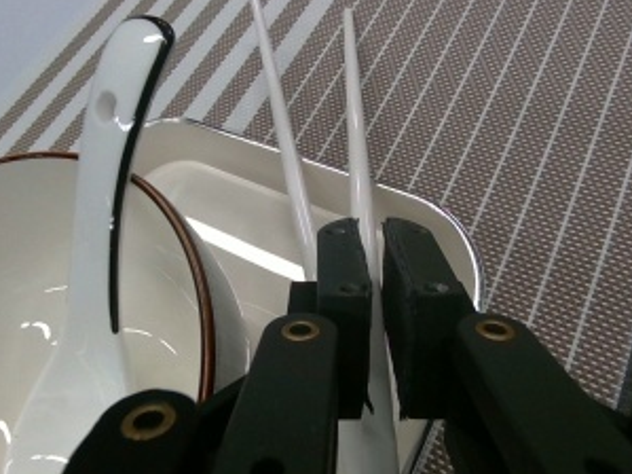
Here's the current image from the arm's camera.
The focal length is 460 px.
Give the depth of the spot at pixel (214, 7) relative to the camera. About 0.238 metres.
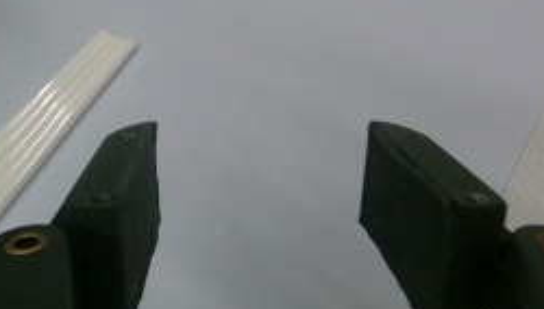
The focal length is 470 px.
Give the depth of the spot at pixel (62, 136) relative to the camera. About 0.180 metres.
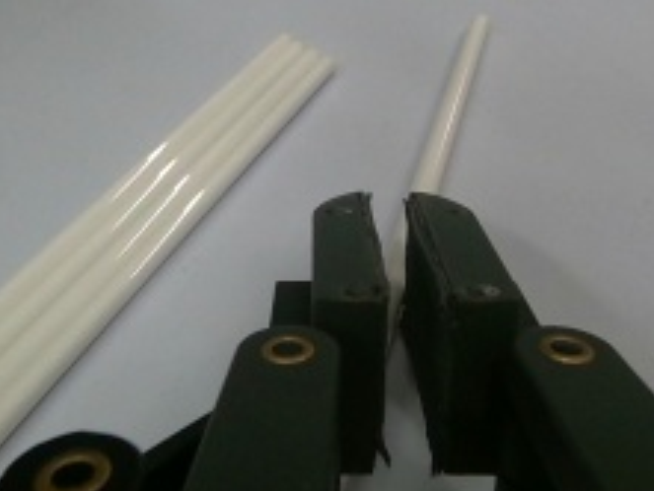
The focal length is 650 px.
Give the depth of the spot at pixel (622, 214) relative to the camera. About 0.117 metres.
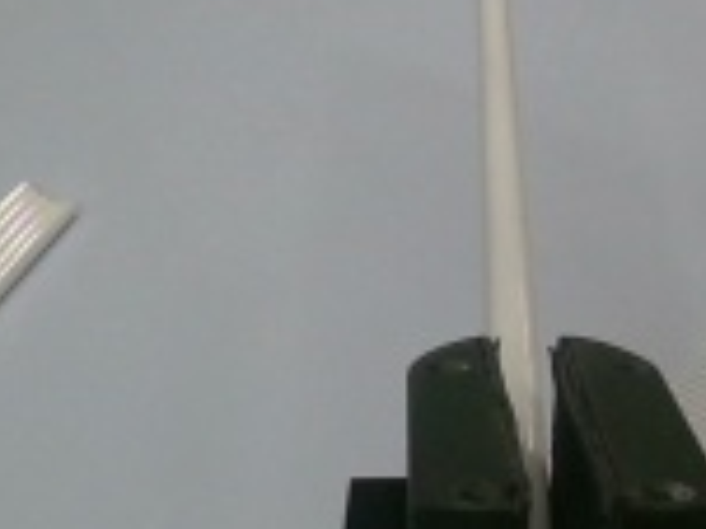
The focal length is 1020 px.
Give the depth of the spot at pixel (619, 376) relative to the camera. About 0.092 metres.
